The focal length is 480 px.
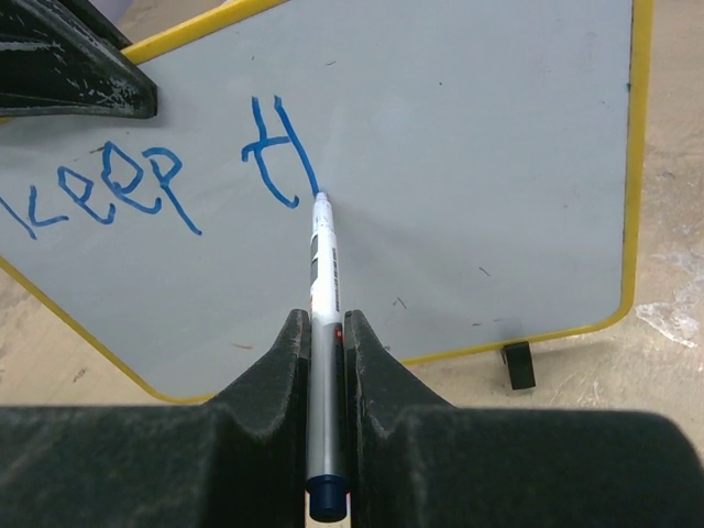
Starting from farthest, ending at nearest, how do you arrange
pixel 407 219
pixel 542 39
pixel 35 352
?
pixel 35 352 → pixel 407 219 → pixel 542 39

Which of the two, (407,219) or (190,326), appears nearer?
(407,219)

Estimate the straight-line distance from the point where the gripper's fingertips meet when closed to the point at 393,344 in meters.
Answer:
0.130

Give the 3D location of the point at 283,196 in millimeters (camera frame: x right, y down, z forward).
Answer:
(-30, -29, 207)

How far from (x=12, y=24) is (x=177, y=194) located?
82mm

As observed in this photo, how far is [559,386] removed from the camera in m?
0.270

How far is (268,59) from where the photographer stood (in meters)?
0.168

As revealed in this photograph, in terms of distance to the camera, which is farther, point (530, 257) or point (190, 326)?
point (190, 326)

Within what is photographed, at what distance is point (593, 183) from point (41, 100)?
21.4cm

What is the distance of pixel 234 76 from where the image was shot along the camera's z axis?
172 mm

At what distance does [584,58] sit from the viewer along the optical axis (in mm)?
168

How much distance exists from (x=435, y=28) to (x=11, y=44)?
139 mm

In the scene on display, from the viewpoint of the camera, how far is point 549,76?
0.172m

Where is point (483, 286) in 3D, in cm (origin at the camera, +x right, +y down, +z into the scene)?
(6.5, 1.1, 24.1)

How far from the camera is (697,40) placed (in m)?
0.350

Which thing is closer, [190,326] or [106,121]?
[106,121]

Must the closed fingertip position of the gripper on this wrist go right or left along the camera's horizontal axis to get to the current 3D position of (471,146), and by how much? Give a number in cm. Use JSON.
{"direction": "right", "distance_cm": 5.4}

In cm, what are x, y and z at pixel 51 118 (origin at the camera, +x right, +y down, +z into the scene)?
(-11.9, -5.8, 18.4)

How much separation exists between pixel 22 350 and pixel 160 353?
25.3cm

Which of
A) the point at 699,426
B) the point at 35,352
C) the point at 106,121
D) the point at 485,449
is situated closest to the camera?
the point at 485,449

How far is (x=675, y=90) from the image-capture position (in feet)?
1.105

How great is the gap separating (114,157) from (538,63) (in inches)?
6.61

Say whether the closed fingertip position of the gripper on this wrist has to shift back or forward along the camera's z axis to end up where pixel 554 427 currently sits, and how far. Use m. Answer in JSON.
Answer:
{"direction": "back", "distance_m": 0.113}

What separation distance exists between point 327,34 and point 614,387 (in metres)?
0.230

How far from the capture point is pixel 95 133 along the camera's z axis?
188 millimetres

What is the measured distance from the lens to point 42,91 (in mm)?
163

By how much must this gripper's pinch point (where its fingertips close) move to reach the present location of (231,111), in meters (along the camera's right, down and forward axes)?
(-0.039, -0.086, 0.034)
